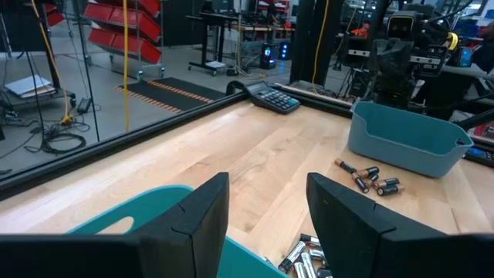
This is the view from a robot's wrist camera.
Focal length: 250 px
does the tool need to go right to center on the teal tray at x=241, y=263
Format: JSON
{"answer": false}

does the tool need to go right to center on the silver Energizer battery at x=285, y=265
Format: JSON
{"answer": true}

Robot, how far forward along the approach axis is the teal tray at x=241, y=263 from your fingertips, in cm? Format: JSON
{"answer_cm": 4.0}

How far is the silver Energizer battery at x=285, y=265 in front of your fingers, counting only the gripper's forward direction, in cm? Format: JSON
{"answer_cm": 9.6}

